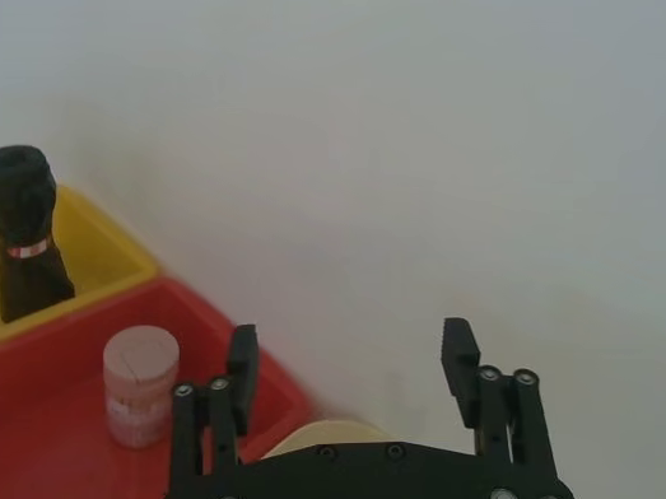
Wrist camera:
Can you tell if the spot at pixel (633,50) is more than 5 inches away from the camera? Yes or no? yes
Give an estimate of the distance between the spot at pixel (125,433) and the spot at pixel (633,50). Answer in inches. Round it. 15 inches
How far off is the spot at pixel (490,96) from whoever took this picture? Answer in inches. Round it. 9 inches
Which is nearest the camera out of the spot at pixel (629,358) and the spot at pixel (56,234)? the spot at pixel (629,358)
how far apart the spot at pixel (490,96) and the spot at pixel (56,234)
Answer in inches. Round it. 17 inches
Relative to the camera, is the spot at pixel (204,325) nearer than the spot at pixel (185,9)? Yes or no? no
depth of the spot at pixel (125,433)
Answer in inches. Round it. 14 inches
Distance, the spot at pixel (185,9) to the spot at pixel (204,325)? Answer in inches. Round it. 9 inches
